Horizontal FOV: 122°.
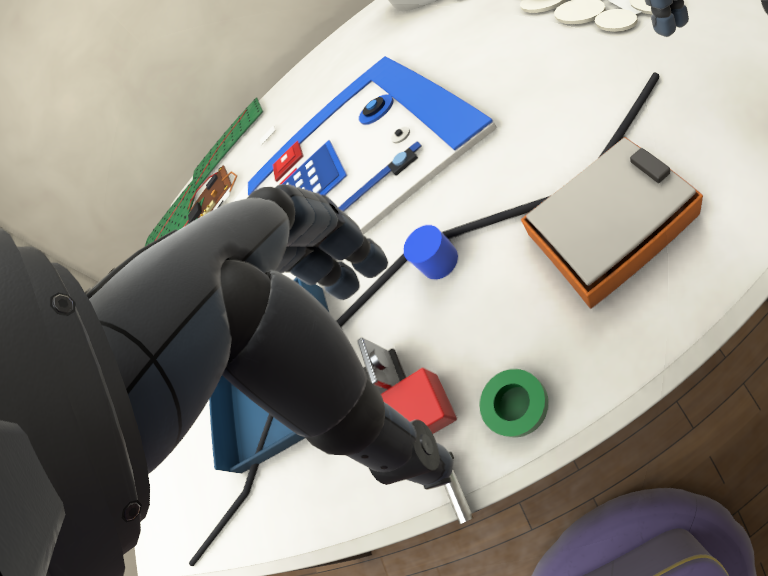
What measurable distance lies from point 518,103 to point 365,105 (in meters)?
0.32

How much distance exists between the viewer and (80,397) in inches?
1.25

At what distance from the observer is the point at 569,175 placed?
0.33 m

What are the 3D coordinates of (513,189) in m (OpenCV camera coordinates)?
(0.139, -0.106, 0.363)

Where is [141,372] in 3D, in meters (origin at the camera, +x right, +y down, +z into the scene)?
(-0.036, 0.012, 0.044)

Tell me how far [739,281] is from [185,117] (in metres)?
1.82

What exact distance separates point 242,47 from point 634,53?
147.6 cm

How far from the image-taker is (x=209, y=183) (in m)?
1.04

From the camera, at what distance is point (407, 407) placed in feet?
0.98

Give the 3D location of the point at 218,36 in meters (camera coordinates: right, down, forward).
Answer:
(-0.692, -1.052, 1.148)

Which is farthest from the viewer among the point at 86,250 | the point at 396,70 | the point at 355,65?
the point at 86,250

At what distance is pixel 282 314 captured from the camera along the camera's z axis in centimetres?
7.1

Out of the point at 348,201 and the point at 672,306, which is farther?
the point at 348,201

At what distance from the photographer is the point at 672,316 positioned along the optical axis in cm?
21.8

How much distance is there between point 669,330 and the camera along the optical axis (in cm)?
21.6

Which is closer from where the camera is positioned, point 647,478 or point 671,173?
point 671,173

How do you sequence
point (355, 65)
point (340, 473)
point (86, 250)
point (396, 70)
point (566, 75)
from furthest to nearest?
point (86, 250), point (355, 65), point (396, 70), point (566, 75), point (340, 473)

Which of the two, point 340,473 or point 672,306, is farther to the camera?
point 340,473

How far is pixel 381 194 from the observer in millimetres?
474

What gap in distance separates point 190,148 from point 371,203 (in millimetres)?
1439

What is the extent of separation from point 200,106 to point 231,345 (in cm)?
171.1

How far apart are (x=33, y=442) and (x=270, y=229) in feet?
0.25

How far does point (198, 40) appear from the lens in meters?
1.13
